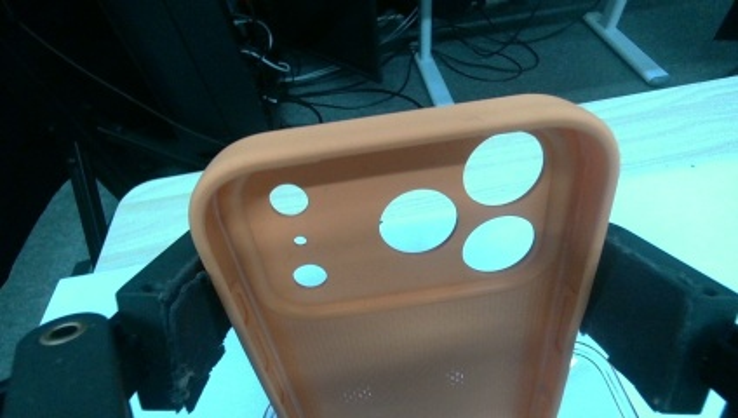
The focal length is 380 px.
Question: As seen in the photo, which lies farther from the camera: the surface at <554, 272> or the surface at <590, 361>?
Answer: Farther: the surface at <590, 361>

Question: what is distance of the surface at <258, 256> to the camera
Round it.
Answer: Somewhere near 7 centimetres.

Question: The surface at <547, 107> and the surface at <576, 389>: which of them is farther from the lens?
Answer: It would be the surface at <576, 389>.

Question: distance from camera to the surface at <100, 218>? Round it.
Answer: I'd estimate 100 centimetres.

Question: What depth does the camera see the surface at <510, 67> at? Round it.
Answer: 145 centimetres, roughly.

Question: dist the surface at <576, 389> to the surface at <100, 218>? Round it.
Answer: Best guess: 116 centimetres.

